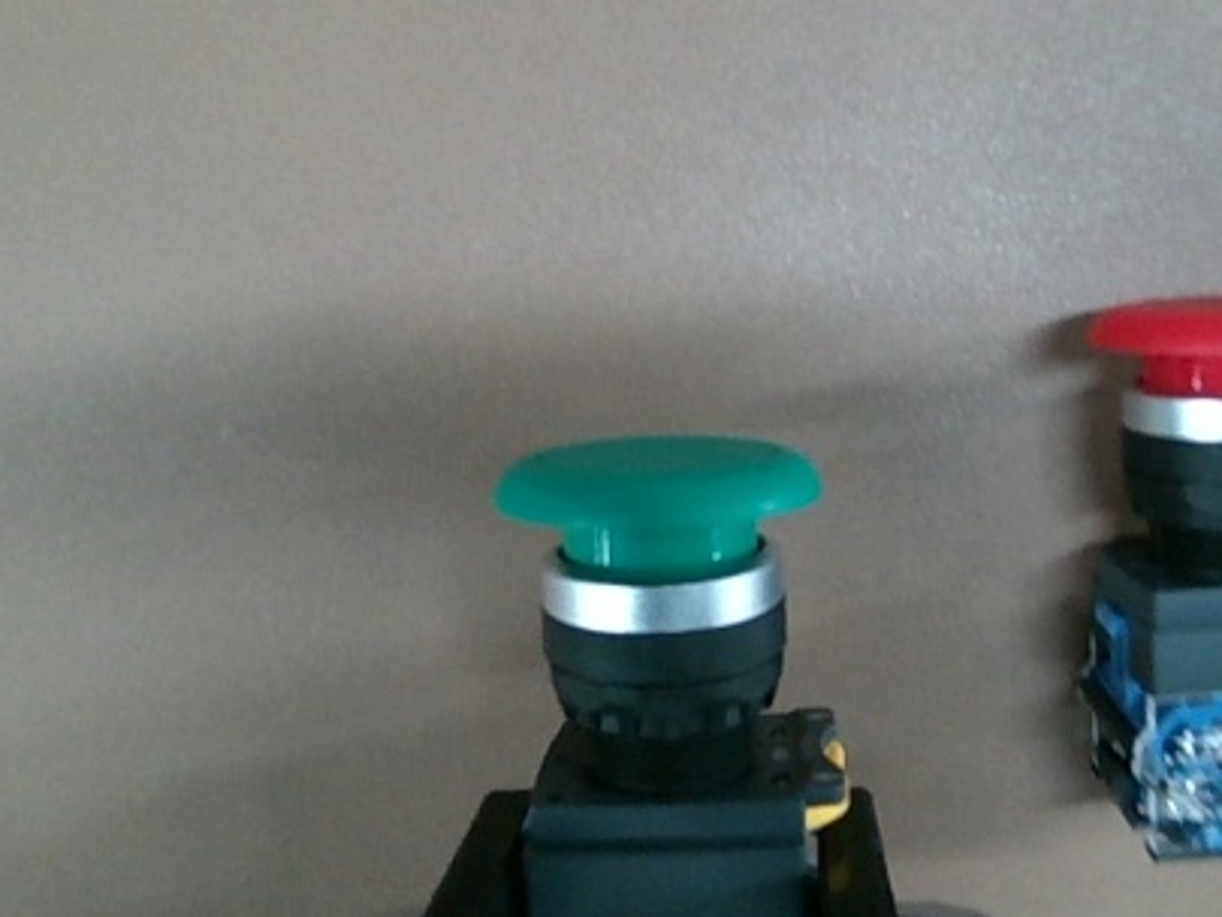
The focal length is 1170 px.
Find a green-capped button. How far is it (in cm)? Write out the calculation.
Location: (656, 511)
Opposite edges: (499, 508), (801, 508)
Size in pixels = 801 - 499 = 302 px
True size ~ 3.5 cm
Distance = focal length * true size / size in pixels = 1170 * 3.5 / 302 = 13.6 cm
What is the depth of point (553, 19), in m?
0.175
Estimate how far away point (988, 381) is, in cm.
18.2
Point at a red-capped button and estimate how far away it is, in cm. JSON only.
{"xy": [1199, 345], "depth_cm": 15.3}
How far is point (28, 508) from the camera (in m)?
0.181
